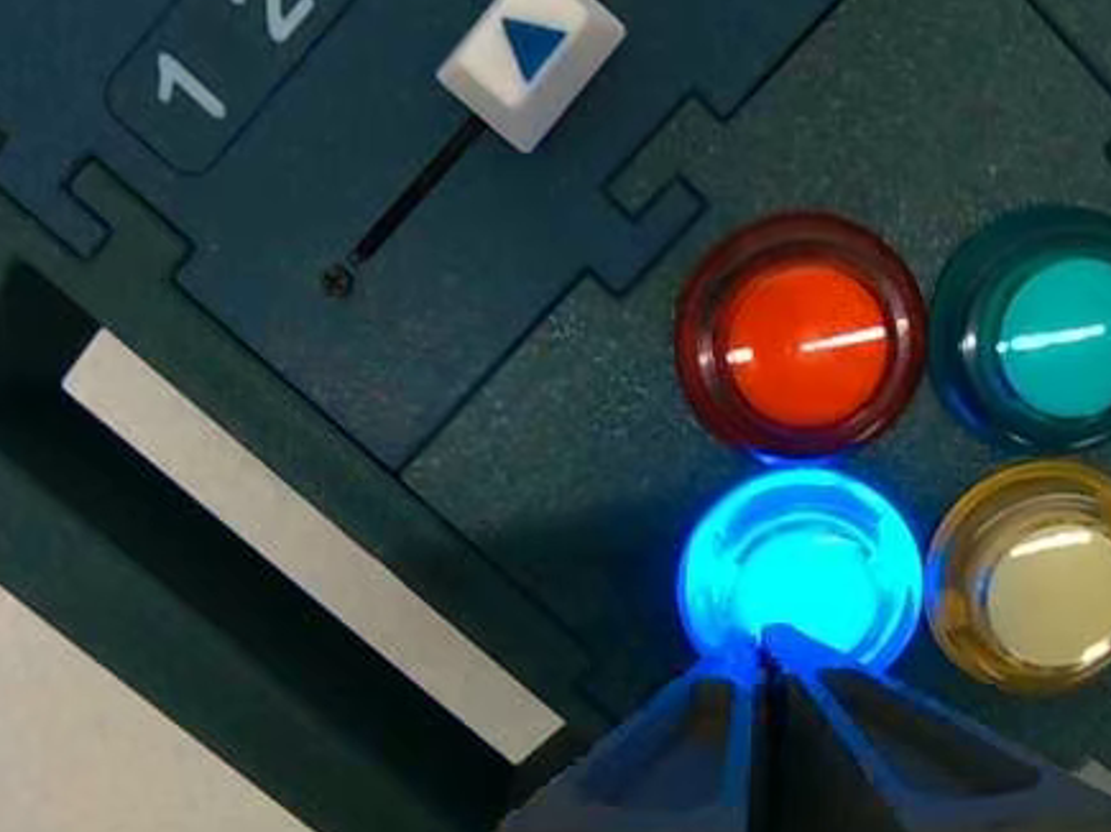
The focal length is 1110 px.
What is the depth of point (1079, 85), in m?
0.141
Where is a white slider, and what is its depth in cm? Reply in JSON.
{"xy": [532, 44], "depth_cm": 12.3}
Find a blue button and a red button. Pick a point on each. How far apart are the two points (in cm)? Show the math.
Blue button: pixel (800, 562), depth: about 14.4 cm
Red button: pixel (800, 335), depth: about 13.8 cm
Difference in the image plane: about 2.9 cm
Depth difference = 14.4 - 13.8 = 0.6 cm
Total distance = sqrt(difference in the image plane^2 + depth difference^2) = sqrt(2.9^2 + 0.6^2) = 3.0 cm
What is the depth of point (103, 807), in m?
0.251
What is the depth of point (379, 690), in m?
0.170
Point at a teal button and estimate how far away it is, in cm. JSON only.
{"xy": [1053, 330], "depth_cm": 13.9}
